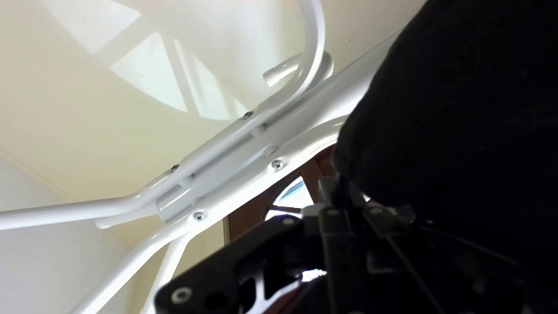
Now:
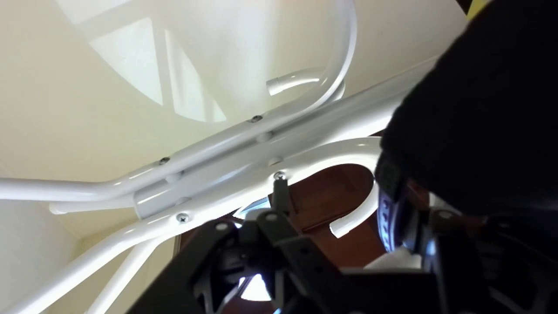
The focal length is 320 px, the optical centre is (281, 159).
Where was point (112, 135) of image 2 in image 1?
[147, 149]
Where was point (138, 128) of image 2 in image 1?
[169, 138]
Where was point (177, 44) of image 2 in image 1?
[188, 51]
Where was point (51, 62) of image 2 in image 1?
[80, 93]
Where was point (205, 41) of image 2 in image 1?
[214, 43]
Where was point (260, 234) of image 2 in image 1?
on the gripper
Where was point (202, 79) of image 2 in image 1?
[218, 80]
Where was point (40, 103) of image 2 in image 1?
[79, 132]
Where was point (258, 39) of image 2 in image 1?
[265, 29]
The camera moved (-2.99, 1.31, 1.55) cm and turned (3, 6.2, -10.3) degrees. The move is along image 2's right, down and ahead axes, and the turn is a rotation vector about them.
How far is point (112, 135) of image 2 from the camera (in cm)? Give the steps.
Same point in image 1: (147, 149)
Lens distortion: small
With the camera's turn undone = (147, 149) rotated by (-3, -6.2, 10.3) degrees = (107, 137)
Disparity in x = 107 - 112 = -5 px, too small to triangulate
Estimated depth ≈ 155.9 cm
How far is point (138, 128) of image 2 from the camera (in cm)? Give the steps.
Same point in image 1: (169, 138)
Lens distortion: small
With the camera's turn undone = (169, 138) rotated by (-3, -6.2, 10.3) degrees = (134, 130)
Disparity in x = 134 - 138 = -4 px, too small to triangulate
Estimated depth ≈ 156.7 cm
